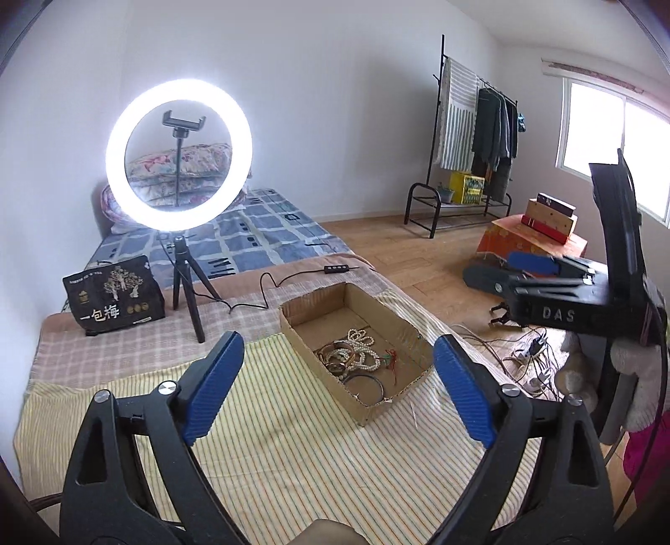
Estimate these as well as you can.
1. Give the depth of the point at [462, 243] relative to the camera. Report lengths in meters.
1.844 meters
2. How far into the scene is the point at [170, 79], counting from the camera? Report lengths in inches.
38.6 inches
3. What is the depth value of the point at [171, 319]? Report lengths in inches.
18.5 inches
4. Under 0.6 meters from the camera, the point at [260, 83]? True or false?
false
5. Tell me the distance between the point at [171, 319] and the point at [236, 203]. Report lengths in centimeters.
80.1 centimeters
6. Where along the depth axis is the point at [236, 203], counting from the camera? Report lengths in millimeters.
1145 millimeters
